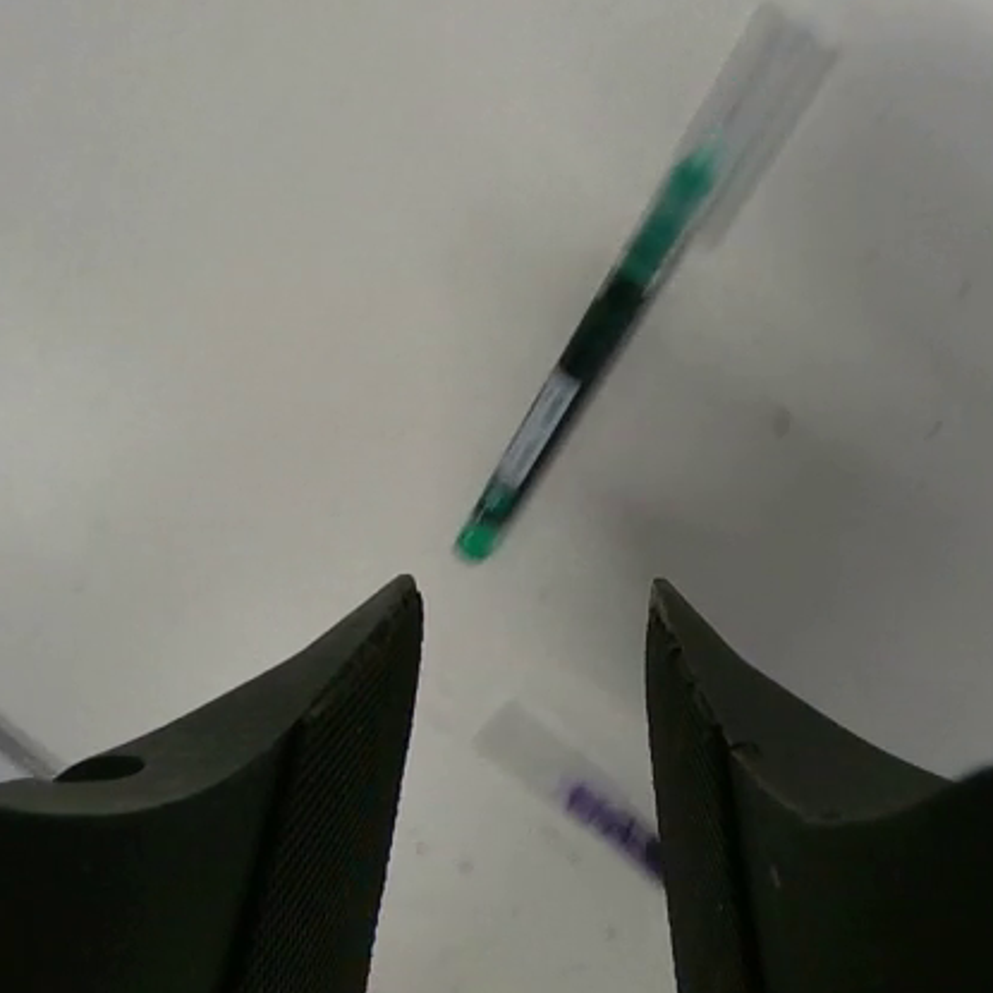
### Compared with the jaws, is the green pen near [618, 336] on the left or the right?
Right

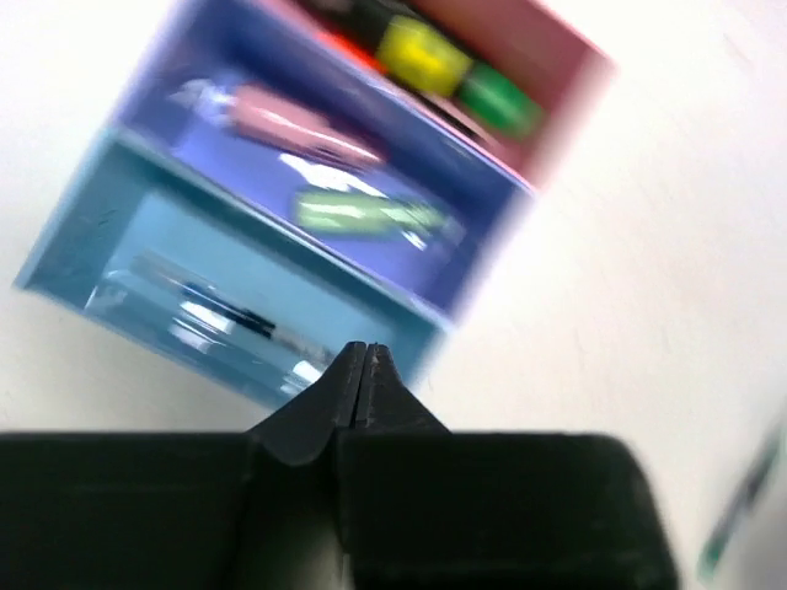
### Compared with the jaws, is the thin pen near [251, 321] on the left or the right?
Left

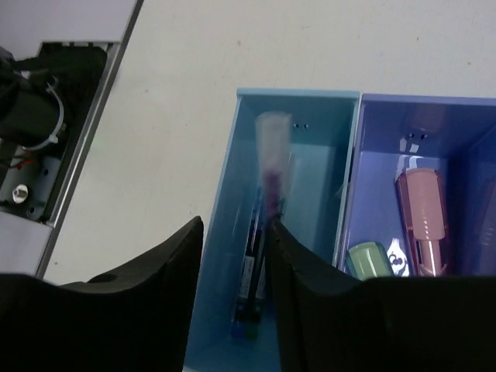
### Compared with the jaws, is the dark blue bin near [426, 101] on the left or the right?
Right

